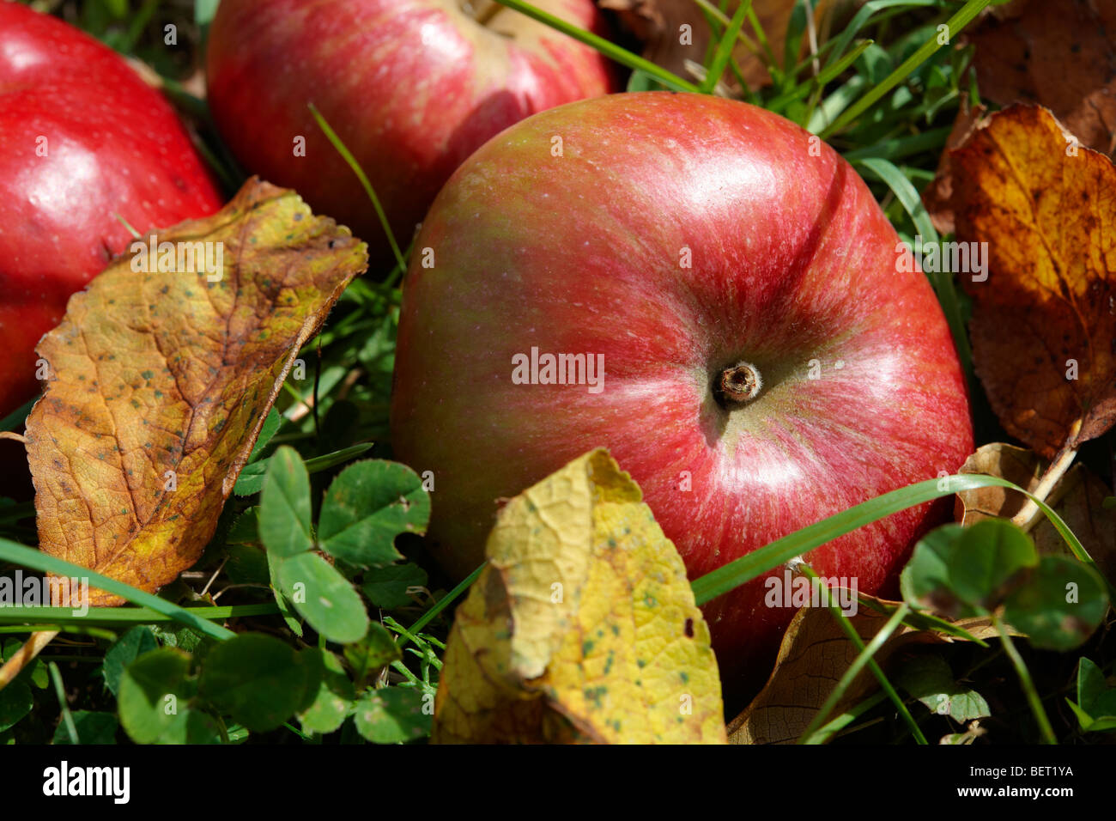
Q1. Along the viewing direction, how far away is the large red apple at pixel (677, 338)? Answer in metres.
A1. Its depth is about 0.177 m.

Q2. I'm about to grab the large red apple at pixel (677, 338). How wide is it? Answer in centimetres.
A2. About 7.8 cm across.

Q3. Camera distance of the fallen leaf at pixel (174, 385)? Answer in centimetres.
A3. 18.3 cm.

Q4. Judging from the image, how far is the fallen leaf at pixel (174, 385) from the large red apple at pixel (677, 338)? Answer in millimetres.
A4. Looks like 69 mm.

